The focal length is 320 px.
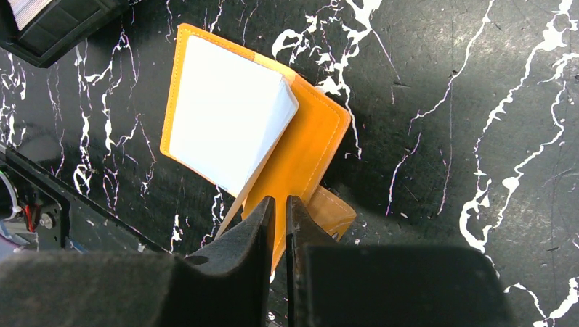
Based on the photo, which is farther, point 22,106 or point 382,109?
point 22,106

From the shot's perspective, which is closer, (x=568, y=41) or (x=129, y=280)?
(x=129, y=280)

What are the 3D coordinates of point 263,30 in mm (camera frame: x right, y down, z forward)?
(-17, -85, 201)

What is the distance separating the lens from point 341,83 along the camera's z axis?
0.186 meters

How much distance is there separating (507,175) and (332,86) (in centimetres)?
10.6

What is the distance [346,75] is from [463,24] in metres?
0.063

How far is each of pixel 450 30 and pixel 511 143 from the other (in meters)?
0.065

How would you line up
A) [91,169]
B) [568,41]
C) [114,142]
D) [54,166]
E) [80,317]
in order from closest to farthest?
[80,317] → [568,41] → [114,142] → [91,169] → [54,166]

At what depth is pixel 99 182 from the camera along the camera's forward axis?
31.8cm

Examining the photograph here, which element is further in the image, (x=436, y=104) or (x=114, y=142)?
(x=114, y=142)

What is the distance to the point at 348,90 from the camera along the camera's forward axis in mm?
185

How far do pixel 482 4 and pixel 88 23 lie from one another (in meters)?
0.254

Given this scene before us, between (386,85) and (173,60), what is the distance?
0.483 ft

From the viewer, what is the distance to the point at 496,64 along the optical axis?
5.91 inches

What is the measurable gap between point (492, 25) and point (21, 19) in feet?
1.038

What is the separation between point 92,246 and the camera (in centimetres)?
36.0

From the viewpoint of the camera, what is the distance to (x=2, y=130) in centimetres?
38.3

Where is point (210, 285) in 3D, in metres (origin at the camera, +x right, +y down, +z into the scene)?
(-0.012, 0.018, 0.046)

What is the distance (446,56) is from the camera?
0.521 feet

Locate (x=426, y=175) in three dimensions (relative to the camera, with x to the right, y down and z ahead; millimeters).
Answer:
(78, 7, 176)

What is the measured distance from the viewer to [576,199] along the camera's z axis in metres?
0.148

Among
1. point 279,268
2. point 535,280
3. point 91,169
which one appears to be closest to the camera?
point 535,280

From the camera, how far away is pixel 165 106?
0.830 ft
